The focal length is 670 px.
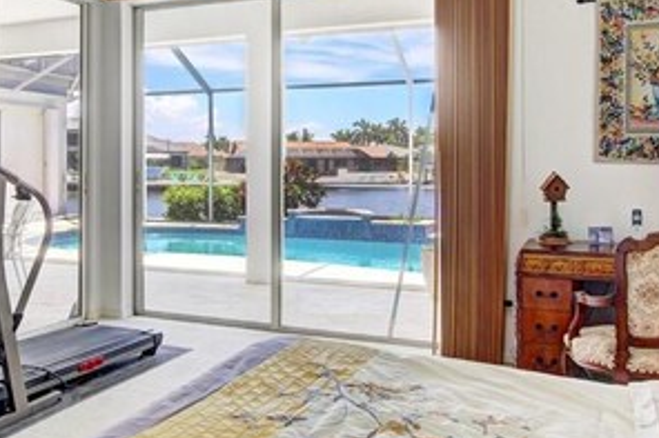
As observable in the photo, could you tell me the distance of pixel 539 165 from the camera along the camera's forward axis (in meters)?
4.17

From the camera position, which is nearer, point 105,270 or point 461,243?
point 461,243

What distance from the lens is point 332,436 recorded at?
1626 mm

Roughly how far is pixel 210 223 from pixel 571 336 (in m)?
3.19

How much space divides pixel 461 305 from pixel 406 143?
50.2 inches

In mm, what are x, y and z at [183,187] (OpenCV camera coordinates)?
(-1253, -276, 5647)

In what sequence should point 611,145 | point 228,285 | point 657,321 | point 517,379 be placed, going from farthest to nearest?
point 228,285 > point 611,145 > point 657,321 > point 517,379

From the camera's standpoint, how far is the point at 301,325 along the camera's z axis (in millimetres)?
5083

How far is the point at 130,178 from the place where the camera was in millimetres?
5322

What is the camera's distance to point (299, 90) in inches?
194

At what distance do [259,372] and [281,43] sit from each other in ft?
10.4

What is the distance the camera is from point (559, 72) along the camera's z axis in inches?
161

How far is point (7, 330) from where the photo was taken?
10.1ft

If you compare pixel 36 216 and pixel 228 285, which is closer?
pixel 36 216

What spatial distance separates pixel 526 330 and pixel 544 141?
115cm

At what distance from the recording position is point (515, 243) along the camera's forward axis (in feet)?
13.9

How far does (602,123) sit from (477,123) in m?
0.70

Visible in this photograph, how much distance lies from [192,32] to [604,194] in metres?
3.43

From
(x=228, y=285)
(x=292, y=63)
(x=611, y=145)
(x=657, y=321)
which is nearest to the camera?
(x=657, y=321)

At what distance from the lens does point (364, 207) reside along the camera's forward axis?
5.17 m

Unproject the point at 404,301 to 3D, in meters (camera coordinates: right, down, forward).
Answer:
(0.56, 0.61, 5.28)

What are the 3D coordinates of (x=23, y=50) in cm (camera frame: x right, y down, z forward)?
(-220, -122, 458)

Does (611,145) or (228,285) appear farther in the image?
(228,285)
